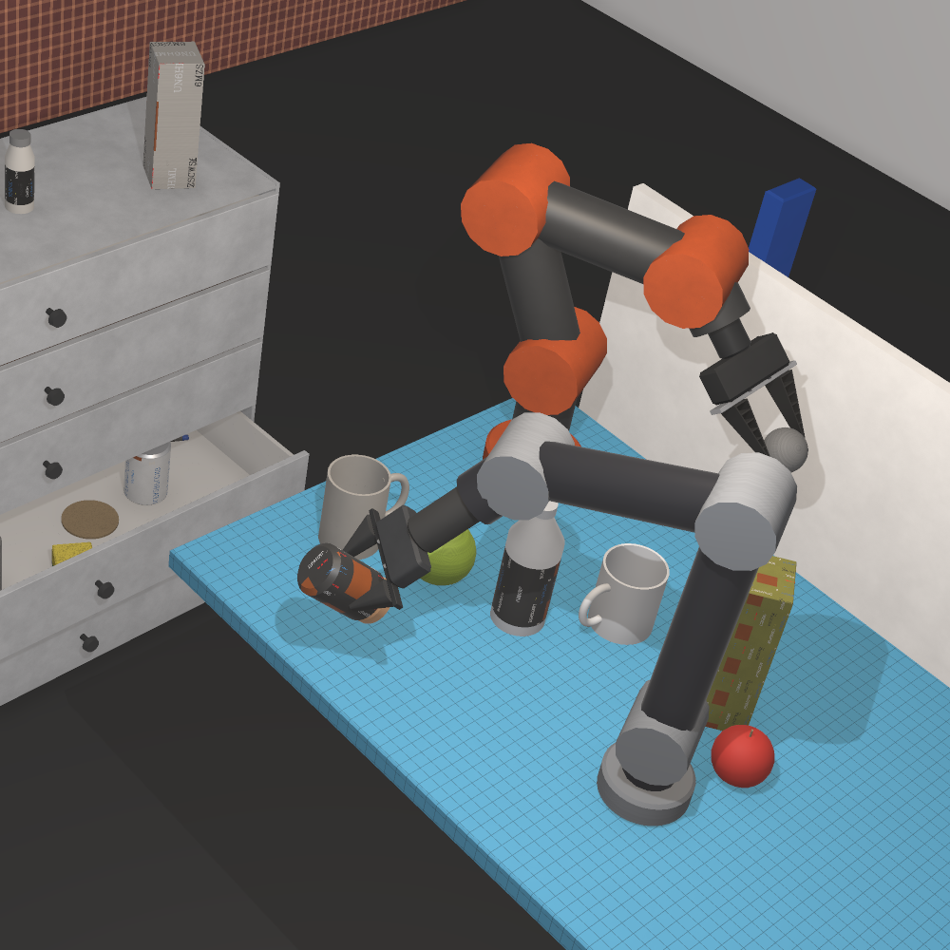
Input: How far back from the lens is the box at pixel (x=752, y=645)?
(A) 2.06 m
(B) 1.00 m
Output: (A)
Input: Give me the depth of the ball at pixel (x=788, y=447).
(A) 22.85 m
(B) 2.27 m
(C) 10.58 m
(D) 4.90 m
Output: (B)
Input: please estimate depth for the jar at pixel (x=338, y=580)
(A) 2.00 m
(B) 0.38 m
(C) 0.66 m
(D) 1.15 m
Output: (A)
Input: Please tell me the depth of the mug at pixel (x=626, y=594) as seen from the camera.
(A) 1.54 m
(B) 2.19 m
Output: (B)
